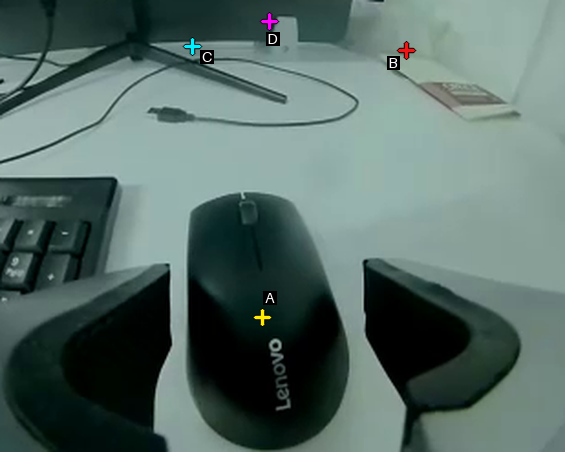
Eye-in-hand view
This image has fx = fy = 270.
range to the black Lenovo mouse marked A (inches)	3.7
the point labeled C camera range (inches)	12.5
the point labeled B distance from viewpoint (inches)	15.4
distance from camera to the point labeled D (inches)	12.6
